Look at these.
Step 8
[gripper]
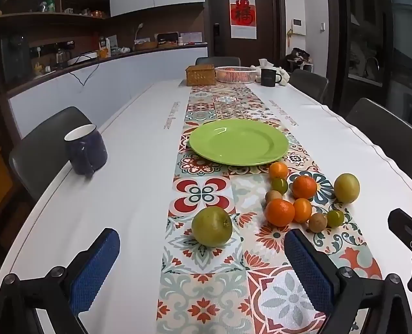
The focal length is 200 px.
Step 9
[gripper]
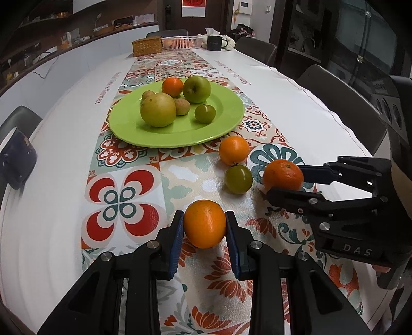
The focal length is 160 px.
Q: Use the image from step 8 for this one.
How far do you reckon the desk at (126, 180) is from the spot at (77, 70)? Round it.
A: 121 cm
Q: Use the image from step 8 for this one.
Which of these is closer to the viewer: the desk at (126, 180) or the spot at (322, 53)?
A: the desk at (126, 180)
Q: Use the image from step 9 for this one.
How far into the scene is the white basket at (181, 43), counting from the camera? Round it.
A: 65 cm
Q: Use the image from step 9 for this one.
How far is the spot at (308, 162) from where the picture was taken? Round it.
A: 20 cm
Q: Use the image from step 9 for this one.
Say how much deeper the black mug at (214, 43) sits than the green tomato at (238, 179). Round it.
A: 50 cm
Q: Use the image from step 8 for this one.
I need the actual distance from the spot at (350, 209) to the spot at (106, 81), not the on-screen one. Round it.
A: 181 cm
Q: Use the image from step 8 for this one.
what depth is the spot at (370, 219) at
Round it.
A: 24 cm
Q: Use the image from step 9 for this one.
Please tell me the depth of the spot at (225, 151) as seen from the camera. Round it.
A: 17 cm
